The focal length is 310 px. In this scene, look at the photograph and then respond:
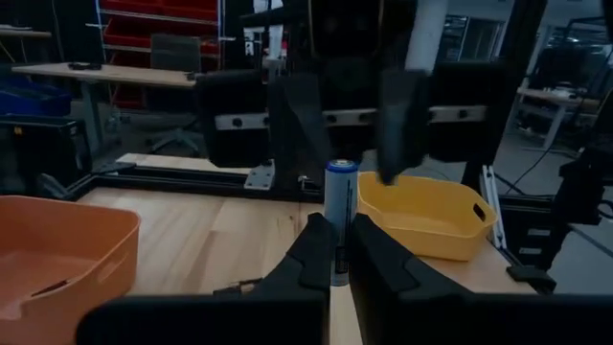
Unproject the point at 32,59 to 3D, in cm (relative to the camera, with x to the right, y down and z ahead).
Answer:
(-300.0, -125.2, 333.0)

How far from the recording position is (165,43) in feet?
10.364

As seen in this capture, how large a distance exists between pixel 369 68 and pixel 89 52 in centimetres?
422.1

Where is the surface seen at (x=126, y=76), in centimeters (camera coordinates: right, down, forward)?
(-154.8, -84.4, 261.8)

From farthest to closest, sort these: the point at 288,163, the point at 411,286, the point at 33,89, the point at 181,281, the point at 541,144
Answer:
the point at 541,144, the point at 33,89, the point at 181,281, the point at 288,163, the point at 411,286

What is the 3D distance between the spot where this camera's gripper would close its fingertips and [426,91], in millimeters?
108

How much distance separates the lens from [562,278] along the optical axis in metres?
1.743

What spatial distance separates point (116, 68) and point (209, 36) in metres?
1.003

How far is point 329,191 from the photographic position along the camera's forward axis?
0.097m

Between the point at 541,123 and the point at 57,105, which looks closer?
the point at 57,105

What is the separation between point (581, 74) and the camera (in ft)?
13.346

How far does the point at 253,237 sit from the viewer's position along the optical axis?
19.03 inches

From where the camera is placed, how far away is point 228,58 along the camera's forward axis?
3445 mm

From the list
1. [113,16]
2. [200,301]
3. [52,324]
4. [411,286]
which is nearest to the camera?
[200,301]

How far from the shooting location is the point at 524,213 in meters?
0.608

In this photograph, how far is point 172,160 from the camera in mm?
715

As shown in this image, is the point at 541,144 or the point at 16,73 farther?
the point at 541,144

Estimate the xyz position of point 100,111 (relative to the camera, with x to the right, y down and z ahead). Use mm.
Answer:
(-2088, -638, 3075)

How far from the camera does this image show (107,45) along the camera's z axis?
3.341 meters

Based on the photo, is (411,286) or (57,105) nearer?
(411,286)

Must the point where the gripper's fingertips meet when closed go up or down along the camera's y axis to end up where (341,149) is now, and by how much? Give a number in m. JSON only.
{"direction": "up", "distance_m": 0.036}

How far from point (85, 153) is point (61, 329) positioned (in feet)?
7.776

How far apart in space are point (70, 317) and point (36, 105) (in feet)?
10.533

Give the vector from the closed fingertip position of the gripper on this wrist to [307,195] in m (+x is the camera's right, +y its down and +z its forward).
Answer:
(-0.011, 0.019, 0.493)

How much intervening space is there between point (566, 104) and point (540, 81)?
2.034ft

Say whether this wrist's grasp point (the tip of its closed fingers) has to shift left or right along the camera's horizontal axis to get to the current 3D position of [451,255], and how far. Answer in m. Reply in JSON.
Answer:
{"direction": "right", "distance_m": 0.203}

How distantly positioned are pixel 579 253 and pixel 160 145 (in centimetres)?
359.3
